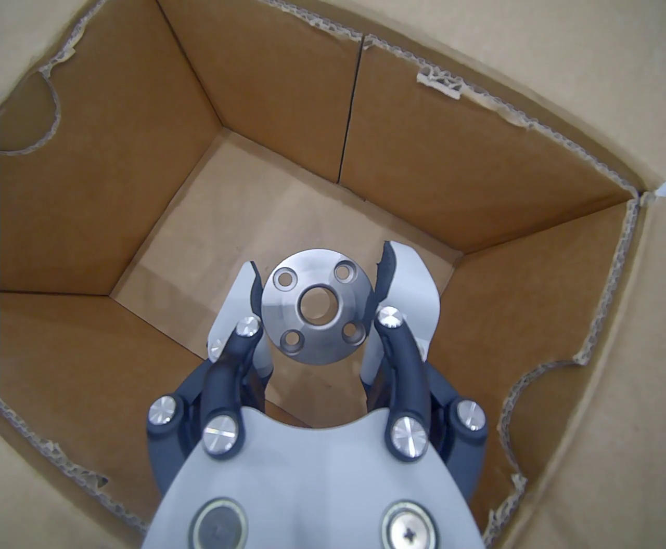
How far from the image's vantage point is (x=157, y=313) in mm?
241

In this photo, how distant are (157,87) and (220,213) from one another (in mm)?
114

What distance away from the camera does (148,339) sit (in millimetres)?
214

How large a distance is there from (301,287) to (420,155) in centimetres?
12.0

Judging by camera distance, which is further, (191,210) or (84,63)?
(191,210)

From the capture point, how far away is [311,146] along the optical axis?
219 millimetres

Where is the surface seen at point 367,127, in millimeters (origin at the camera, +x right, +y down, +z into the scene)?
(28, -92, 162)

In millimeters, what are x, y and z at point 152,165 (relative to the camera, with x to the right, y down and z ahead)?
(-151, -89, 213)

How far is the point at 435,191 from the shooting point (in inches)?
7.27

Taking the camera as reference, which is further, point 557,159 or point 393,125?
point 393,125

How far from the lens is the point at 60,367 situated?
0.130 metres

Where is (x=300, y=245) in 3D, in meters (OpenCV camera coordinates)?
(-0.025, -0.020, 0.250)

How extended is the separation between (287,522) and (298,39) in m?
0.191

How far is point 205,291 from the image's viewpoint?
0.244 m

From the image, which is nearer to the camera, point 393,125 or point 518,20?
point 518,20

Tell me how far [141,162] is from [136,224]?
2.39 inches

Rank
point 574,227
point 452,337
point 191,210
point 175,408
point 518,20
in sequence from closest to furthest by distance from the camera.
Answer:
point 175,408 < point 518,20 < point 574,227 < point 452,337 < point 191,210

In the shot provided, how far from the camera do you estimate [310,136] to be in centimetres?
20.6

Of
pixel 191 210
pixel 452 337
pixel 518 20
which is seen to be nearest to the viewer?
pixel 518 20

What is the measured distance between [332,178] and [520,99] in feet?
0.562

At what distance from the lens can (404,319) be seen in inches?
3.28

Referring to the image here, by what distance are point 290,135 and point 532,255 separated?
0.209 metres

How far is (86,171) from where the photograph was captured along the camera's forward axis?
16.6 cm
